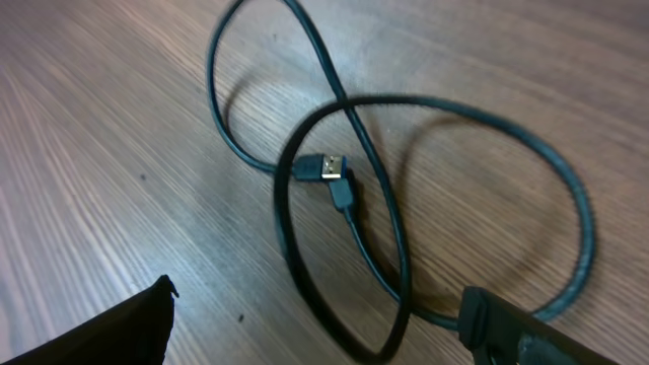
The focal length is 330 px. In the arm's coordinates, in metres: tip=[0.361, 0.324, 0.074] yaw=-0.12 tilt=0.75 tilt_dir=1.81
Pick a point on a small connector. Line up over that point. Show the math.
Small connector: pixel (316, 167)
Spot straight below the gripper: (371, 289)
Offset right in the image ≈ -0.026 m
Offset up in the image ≈ 0.063 m
Image right, in the arm's axes = (cos(yaw), sin(yaw)) = (cos(-0.12), sin(-0.12)) = (0.993, -0.120)
Image up, in the arm's axes = (-sin(yaw), cos(yaw)) = (0.120, 0.993)
Move = offset right × image right + offset up × image up = -0.026 × (0.993, -0.120) + 0.063 × (0.120, 0.993) = (-0.018, 0.066) m
New position = tip + move = (0.361, 0.324) + (-0.018, 0.066) = (0.343, 0.390) m
Distance to move = √((-0.018)² + 0.066²) = 0.068 m
Lined up to begin with (within 0.02 m)? 0.068 ≥ 0.02, so no
